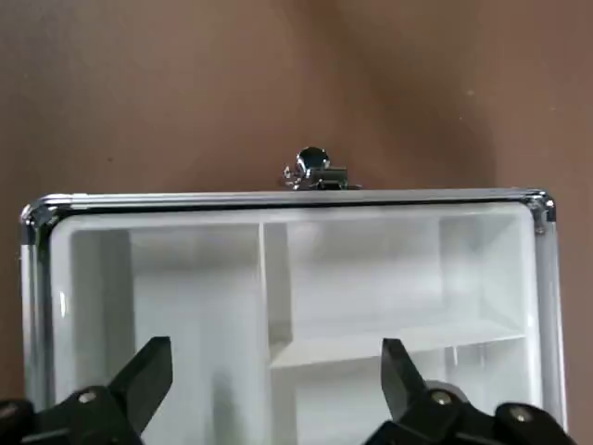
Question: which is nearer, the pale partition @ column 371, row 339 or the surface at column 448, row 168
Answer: the pale partition @ column 371, row 339

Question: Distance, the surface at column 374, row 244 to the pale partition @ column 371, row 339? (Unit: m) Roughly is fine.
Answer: 0.05 metres

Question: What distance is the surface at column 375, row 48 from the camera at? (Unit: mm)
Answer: 298 millimetres

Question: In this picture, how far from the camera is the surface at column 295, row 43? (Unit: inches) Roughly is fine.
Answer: 11 inches

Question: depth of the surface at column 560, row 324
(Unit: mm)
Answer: 192 millimetres

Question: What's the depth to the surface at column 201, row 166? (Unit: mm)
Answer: 266 millimetres

